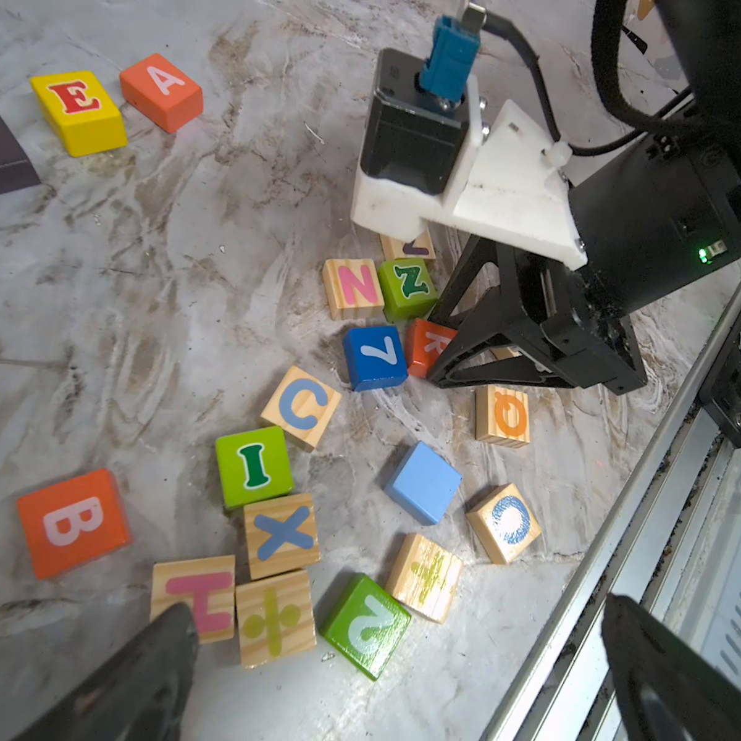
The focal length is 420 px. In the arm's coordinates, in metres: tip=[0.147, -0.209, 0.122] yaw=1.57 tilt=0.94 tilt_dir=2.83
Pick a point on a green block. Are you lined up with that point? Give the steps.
Green block: pixel (367, 623)
Spot straight below the gripper: (317, 602)
Offset right in the image ≈ 0.023 m
Offset up in the image ≈ -0.009 m
Image right, in the arm's axes = (cos(yaw), sin(yaw)) = (cos(1.57), sin(1.57)) = (0.001, 1.000)
Image up, in the arm's axes = (-sin(yaw), cos(yaw)) = (-1.000, 0.001)
Move = offset right × image right + offset up × image up = 0.023 × (0.001, 1.000) + (-0.009) × (-1.000, 0.001) = (0.009, 0.023) m
Goal = tip + move = (0.147, -0.209) + (0.009, 0.023) = (0.156, -0.186) m
Length of the move = √(0.009² + 0.023²) = 0.025 m
Lined up (within 0.02 m)? 0.025 ≥ 0.02, so no
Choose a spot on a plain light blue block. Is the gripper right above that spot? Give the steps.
Plain light blue block: pixel (425, 485)
Spot straight below the gripper: (317, 602)
Offset right in the image ≈ 0.051 m
Offset up in the image ≈ 0.049 m
Image right, in the arm's axes = (cos(yaw), sin(yaw)) = (cos(1.57), sin(1.57)) = (0.001, 1.000)
Image up, in the arm's axes = (-sin(yaw), cos(yaw)) = (-1.000, 0.001)
Move = offset right × image right + offset up × image up = 0.051 × (0.001, 1.000) + 0.049 × (-1.000, 0.001) = (-0.049, 0.051) m
Goal = tip + move = (0.147, -0.209) + (-0.049, 0.051) = (0.098, -0.158) m
Length of the move = √((-0.049)² + 0.051²) = 0.071 m
Lined up (within 0.02 m)? 0.071 ≥ 0.02, so no
